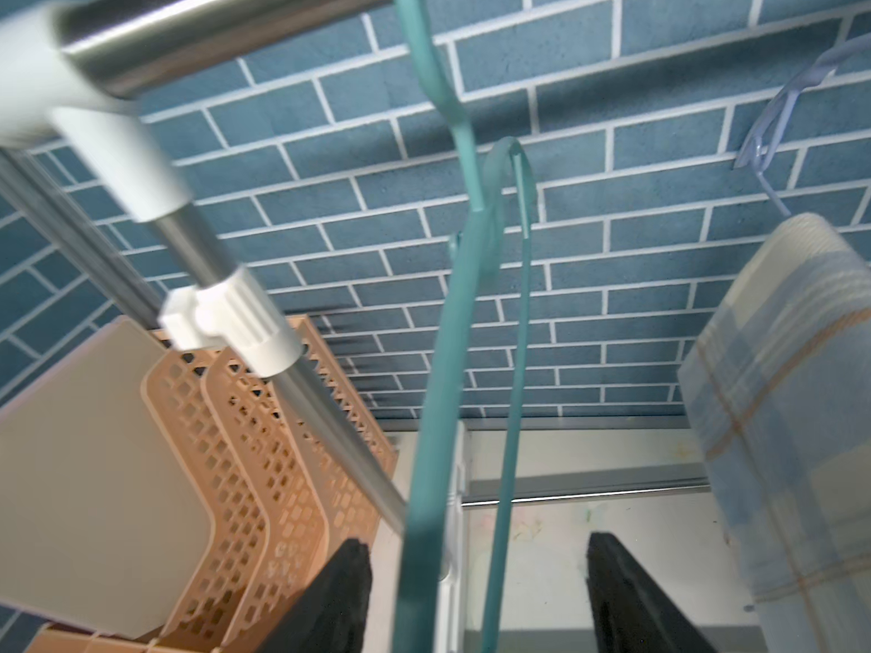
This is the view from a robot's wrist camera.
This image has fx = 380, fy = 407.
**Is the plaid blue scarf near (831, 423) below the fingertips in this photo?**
No.

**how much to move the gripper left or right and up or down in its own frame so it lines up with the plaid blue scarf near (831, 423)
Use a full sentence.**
In the end effector's frame, pointing the fingers straight at the plaid blue scarf near (831, 423) calls for a shift of 198 mm right and 44 mm down.

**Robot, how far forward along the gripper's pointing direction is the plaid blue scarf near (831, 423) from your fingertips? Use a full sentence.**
To be level with the plaid blue scarf near (831, 423), the gripper must still advance 104 mm.

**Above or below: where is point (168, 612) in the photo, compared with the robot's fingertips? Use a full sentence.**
Point (168, 612) appears below the robot's fingertips in the photo.

